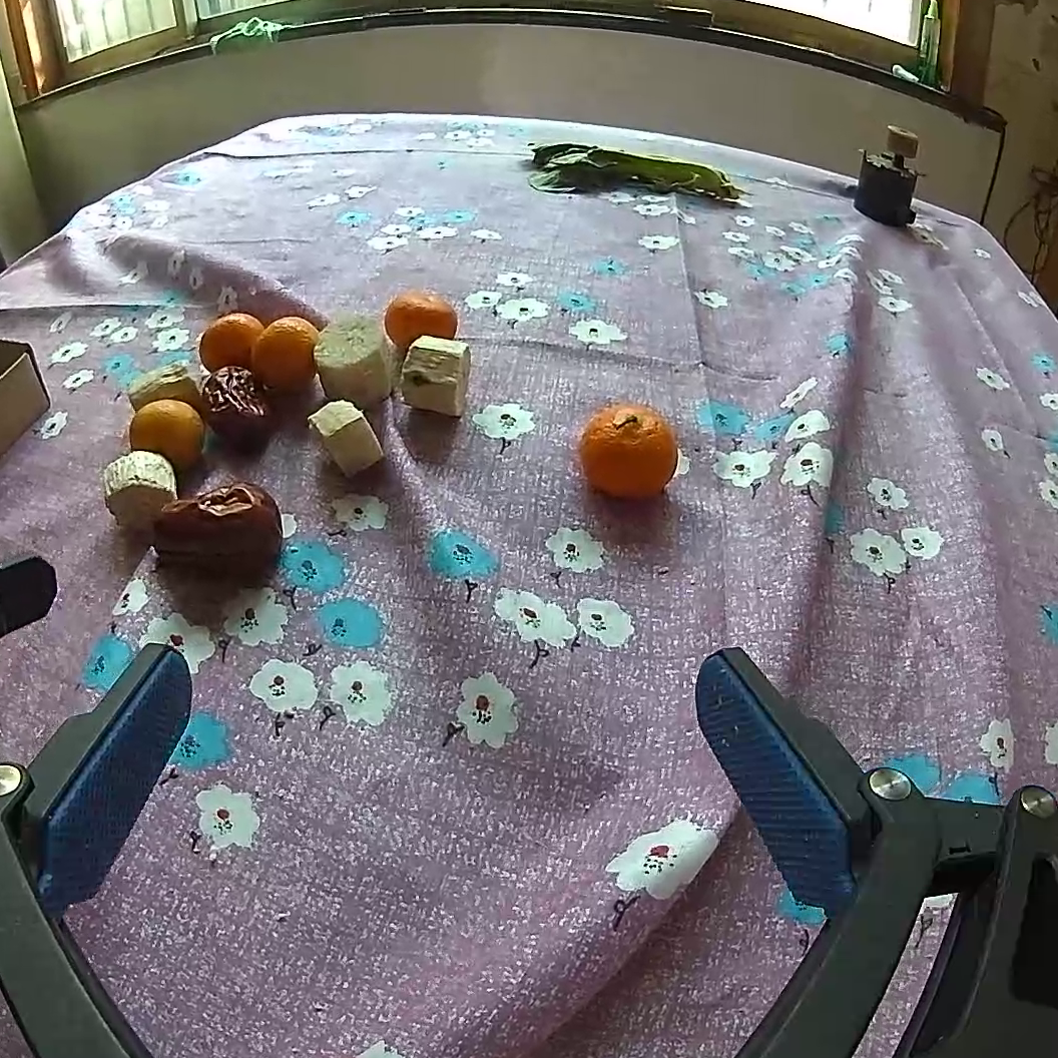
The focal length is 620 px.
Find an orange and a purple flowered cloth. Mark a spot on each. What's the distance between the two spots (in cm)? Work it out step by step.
Orange: pixel (626, 443), depth ≈ 21.0 cm
Purple flowered cloth: pixel (442, 827), depth ≈ 14.6 cm
Gap in the image plane ≈ 12.4 cm
Depth gap = 21.0 - 14.6 = 6.4 cm
Total distance = √(gap in the image plane² + depth gap²) = √(12.4² + 6.4²) = 14.0 cm
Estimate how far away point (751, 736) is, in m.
0.08
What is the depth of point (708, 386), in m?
0.27
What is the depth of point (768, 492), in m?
0.21
